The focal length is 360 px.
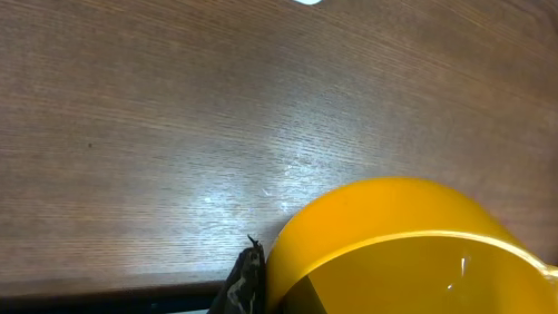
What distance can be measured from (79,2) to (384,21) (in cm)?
21.4

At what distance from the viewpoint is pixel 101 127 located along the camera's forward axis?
0.229 metres

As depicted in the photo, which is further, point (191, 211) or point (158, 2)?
point (191, 211)

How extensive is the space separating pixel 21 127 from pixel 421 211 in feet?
0.742

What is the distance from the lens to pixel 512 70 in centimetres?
37.5

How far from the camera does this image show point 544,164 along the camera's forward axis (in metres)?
0.495

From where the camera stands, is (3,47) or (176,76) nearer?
(3,47)

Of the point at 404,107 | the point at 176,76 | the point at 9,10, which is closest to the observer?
the point at 9,10

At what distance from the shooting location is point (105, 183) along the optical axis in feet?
0.809

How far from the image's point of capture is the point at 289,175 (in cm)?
31.2

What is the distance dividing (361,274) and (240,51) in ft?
0.592

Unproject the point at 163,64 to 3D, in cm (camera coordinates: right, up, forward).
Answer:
(-7.4, 5.9, 22.7)

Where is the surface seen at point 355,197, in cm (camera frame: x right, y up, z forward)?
(1.9, -1.0, 8.8)

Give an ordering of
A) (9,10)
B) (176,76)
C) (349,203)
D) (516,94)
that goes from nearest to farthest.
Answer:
(349,203) → (9,10) → (176,76) → (516,94)

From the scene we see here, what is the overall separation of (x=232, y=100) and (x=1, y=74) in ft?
0.443

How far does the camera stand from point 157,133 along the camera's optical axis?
9.68 inches

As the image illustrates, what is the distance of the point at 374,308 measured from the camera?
110mm

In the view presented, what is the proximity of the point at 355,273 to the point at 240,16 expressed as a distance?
18.5 centimetres

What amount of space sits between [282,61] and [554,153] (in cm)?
44.5

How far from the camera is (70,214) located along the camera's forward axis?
0.247 m

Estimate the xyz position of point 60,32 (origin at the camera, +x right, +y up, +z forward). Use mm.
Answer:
(-122, 69, 196)

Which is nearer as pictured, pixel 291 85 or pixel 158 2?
pixel 158 2

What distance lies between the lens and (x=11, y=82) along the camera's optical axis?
19.7cm
